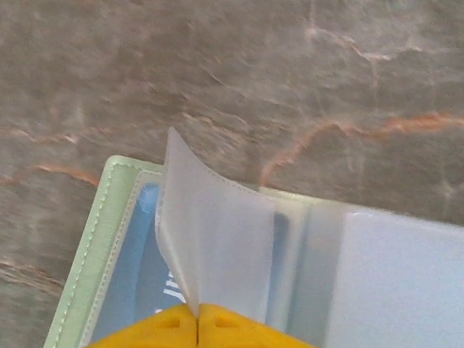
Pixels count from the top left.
| the open card holder at (88, 273) left or right of hand | left |
